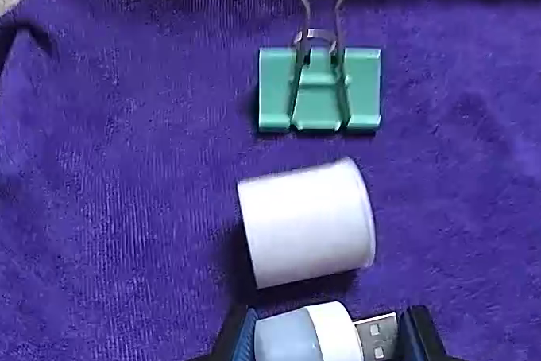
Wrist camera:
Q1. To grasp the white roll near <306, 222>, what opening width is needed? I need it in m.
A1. 0.031 metres

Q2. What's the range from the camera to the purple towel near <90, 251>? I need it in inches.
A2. 5.3 inches

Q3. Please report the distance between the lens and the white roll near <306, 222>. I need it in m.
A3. 0.117 metres

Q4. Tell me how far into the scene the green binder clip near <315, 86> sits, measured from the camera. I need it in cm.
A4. 16.0 centimetres

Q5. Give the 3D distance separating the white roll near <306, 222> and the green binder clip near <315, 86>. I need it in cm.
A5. 6.0 centimetres

